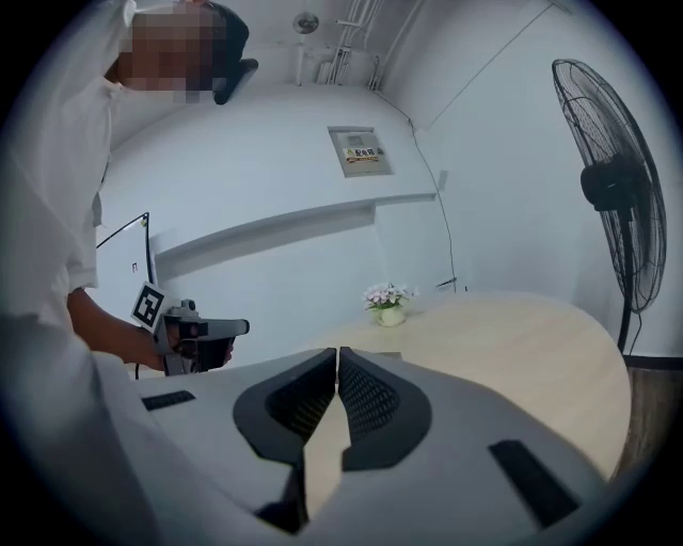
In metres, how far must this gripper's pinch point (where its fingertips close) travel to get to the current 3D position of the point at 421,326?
0.558

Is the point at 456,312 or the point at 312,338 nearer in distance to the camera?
the point at 456,312

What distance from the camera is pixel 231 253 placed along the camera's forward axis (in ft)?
3.368

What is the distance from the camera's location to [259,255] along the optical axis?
107.9 cm

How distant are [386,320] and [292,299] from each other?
27.92 inches

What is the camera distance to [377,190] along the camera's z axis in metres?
1.177

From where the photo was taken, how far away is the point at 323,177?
1.083 metres

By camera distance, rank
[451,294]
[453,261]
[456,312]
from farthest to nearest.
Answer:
1. [453,261]
2. [451,294]
3. [456,312]

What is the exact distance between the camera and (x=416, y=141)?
136.6 centimetres

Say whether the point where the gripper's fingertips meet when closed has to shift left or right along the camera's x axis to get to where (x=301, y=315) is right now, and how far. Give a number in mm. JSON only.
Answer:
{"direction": "left", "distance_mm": 285}

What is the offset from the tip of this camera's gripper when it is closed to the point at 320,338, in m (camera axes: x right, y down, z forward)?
(-0.099, 0.291, 0.647)

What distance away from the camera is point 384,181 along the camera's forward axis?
3.956 ft

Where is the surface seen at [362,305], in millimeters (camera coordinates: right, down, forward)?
(155, 285, 1229)

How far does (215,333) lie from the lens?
7.48 inches

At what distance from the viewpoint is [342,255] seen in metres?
1.231

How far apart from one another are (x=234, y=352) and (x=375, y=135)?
223.0 centimetres

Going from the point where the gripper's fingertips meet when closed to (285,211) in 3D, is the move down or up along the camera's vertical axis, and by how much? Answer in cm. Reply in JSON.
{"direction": "up", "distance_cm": 42.6}

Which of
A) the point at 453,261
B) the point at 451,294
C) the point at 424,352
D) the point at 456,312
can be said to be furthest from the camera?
the point at 453,261

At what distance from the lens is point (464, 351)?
31.9cm

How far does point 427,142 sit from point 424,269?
1.309 metres

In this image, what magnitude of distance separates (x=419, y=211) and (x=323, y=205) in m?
0.874

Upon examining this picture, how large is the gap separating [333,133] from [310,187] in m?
0.679

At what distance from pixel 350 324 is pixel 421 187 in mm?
1323

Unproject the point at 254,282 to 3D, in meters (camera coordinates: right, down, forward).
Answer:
(-0.616, 0.094, 1.053)

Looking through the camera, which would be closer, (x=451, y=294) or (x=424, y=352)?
(x=424, y=352)

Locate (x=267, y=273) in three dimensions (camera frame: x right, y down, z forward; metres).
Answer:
(-0.529, 0.034, 1.081)

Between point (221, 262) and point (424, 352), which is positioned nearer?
point (424, 352)
